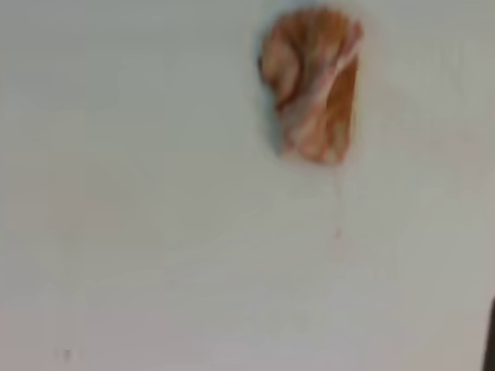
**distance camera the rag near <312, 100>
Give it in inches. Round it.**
The depth is 19 in.

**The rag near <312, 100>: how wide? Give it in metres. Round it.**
My estimate is 0.06 m.

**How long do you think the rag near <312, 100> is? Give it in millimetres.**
Around 102 mm long.

